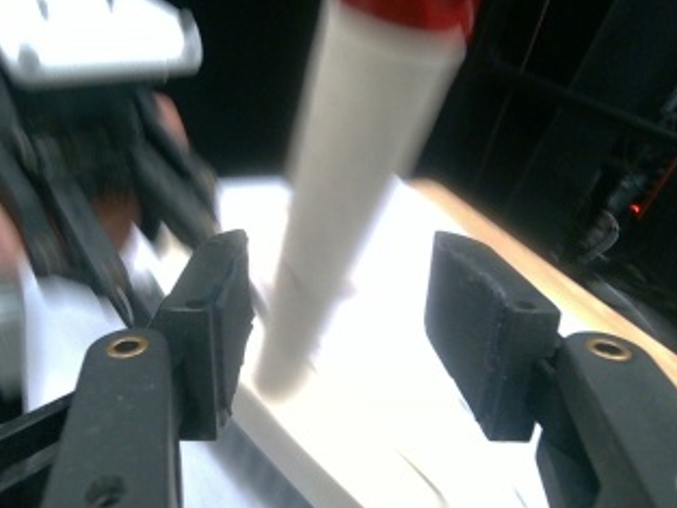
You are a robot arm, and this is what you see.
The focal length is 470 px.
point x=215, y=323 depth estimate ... 74 millimeters
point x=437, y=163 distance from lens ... 1477 millimeters
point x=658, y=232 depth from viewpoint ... 1814 millimeters
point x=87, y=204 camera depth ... 170 millimeters
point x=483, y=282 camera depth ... 84 millimeters
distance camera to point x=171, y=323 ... 72 millimeters
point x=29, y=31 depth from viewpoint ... 143 millimeters
